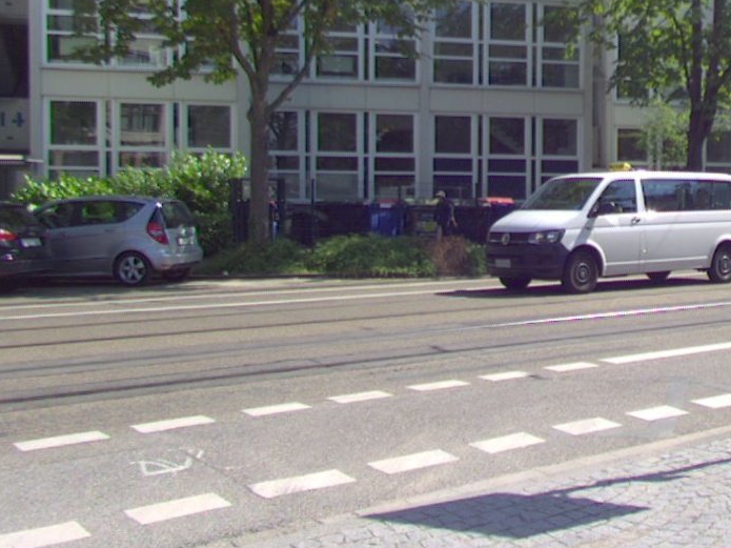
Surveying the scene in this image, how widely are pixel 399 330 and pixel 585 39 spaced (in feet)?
78.8

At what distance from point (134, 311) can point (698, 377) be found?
9661 millimetres

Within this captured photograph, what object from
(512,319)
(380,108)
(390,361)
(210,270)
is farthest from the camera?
(380,108)

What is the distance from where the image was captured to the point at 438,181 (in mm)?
34387

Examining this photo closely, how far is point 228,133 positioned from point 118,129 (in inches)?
118

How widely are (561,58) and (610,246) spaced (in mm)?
19824

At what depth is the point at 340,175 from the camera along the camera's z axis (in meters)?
34.2

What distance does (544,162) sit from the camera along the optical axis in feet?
121

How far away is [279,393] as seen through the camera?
28.8 ft

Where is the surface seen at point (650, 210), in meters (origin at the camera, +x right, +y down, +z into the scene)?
(4.73, -1.00, 17.05)

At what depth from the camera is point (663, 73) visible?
32.7 m

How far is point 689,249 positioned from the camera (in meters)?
17.3

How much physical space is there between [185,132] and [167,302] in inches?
596

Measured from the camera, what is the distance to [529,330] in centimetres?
1247

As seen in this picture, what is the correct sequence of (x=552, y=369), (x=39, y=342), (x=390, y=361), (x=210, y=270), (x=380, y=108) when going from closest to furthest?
(x=552, y=369)
(x=390, y=361)
(x=39, y=342)
(x=210, y=270)
(x=380, y=108)

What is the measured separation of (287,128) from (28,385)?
98.7 ft

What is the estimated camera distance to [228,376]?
9.72 meters

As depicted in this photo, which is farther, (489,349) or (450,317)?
(450,317)

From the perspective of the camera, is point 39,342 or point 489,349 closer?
point 489,349

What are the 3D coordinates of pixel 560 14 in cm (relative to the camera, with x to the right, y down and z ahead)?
(643, -846, 3430)

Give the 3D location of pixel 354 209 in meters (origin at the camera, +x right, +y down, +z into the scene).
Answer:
(-0.20, -1.64, 28.04)

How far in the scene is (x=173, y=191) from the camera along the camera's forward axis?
87.0 ft

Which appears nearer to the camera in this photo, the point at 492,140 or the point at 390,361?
the point at 390,361
